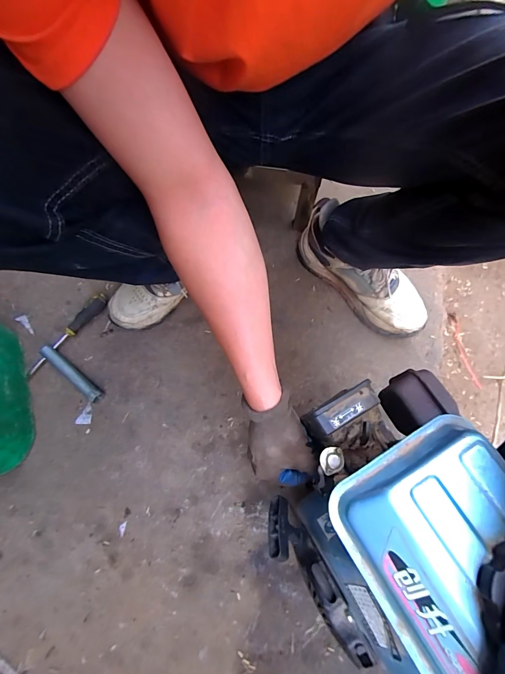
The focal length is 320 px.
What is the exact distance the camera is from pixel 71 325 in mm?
605

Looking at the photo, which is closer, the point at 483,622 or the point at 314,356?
the point at 483,622

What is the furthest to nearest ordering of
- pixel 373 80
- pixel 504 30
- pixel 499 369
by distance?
pixel 499 369
pixel 373 80
pixel 504 30

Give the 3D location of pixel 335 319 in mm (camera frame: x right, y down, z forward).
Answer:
(161, -33, 629)

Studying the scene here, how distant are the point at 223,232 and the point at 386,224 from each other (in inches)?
9.29

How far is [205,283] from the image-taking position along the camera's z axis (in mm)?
325

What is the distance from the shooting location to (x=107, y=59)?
206mm

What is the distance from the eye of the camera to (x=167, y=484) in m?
0.529

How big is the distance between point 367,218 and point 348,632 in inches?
19.28

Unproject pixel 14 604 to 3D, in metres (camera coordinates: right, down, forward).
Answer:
(-0.356, 0.401, 0.487)

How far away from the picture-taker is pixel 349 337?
0.617m

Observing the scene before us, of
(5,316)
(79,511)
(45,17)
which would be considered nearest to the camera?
(45,17)

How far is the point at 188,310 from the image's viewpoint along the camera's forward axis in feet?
2.085

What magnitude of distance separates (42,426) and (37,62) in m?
0.538

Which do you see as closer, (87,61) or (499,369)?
(87,61)

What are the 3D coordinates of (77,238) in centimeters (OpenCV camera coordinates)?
(-14.3, -8.0, 26.5)

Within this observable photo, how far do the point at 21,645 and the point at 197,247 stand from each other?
620 millimetres

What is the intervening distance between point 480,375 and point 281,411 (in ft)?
1.973

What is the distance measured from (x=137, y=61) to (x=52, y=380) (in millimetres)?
538

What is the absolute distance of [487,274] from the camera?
2.690 feet

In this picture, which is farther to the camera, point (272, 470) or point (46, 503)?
point (46, 503)

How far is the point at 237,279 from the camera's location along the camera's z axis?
0.328 meters

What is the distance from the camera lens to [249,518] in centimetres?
51.8
